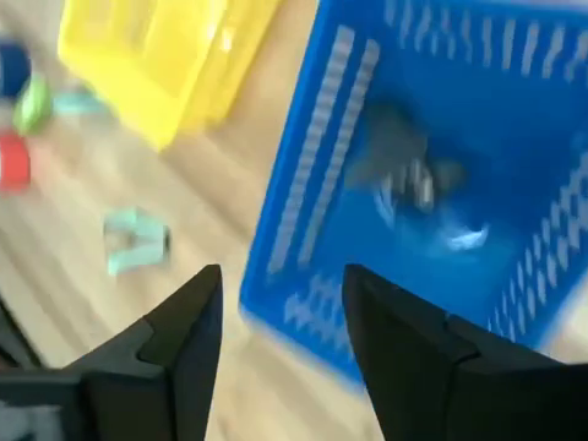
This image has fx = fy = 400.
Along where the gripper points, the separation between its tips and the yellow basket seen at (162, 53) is 19 centimetres.
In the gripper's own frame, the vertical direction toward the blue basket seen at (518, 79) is up.
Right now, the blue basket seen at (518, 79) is 14 centimetres from the gripper tips.
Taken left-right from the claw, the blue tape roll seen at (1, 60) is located 24 centimetres left.
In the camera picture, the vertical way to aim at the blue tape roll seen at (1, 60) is up.
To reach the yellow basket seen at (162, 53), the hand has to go left.
